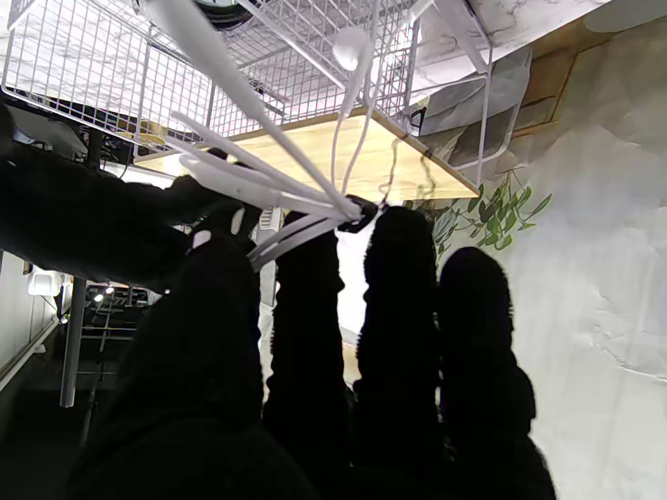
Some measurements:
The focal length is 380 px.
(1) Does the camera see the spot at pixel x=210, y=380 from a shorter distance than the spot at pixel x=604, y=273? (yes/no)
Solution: yes
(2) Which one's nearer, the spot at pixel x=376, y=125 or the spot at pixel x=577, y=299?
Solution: the spot at pixel x=376, y=125
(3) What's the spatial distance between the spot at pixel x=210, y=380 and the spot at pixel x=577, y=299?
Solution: 24.6 in
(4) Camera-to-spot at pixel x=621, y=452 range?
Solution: 18.3 in
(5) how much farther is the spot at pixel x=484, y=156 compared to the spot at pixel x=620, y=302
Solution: 11.8 in
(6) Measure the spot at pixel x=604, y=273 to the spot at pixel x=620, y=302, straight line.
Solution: 1.8 in
